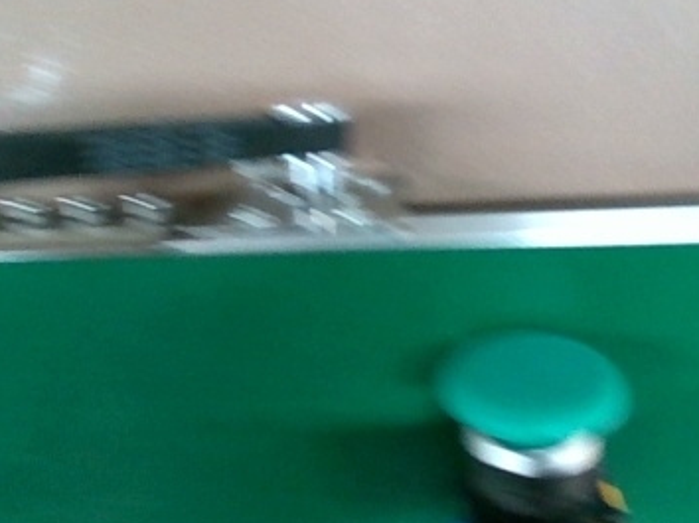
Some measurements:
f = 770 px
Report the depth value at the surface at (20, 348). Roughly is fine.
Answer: 8 in
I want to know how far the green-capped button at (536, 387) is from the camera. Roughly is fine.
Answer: 7 in
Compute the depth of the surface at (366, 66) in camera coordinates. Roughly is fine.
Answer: 9 in
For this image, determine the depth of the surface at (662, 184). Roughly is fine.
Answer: 9 in
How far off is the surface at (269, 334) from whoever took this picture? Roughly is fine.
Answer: 7 in
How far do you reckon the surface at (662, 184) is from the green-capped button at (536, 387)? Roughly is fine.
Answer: 4 in
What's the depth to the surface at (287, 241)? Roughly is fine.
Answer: 7 in
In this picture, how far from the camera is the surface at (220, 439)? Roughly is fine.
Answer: 8 in
